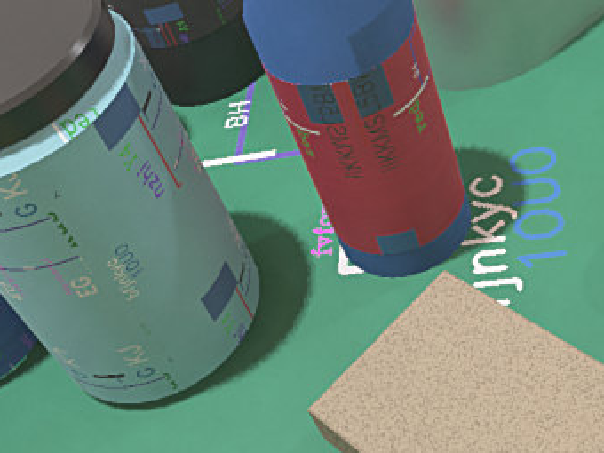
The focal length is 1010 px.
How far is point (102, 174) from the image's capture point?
32.1 cm

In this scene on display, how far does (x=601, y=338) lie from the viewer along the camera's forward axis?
1.183 feet

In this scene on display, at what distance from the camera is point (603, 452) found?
1.023 feet

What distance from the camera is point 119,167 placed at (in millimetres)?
325
